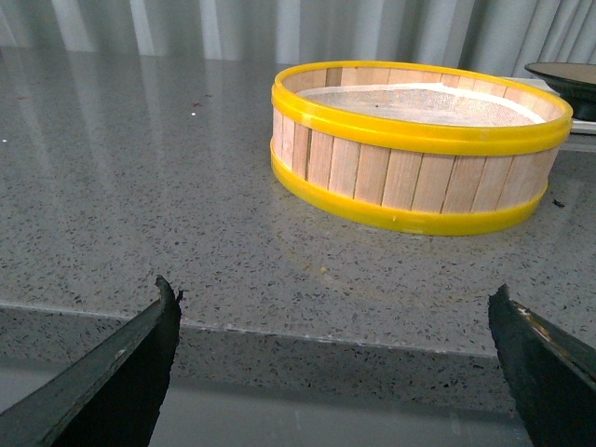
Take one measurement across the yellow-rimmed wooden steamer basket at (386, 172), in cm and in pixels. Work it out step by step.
True size ≈ 18.7 cm
Edges: (273, 132), (552, 163)
Size in pixels = sqrt((552 - 273)^2 + (163 - 132)^2) = 281 px
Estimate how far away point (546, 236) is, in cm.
23.8
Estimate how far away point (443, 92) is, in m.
0.38
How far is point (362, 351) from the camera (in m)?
0.16
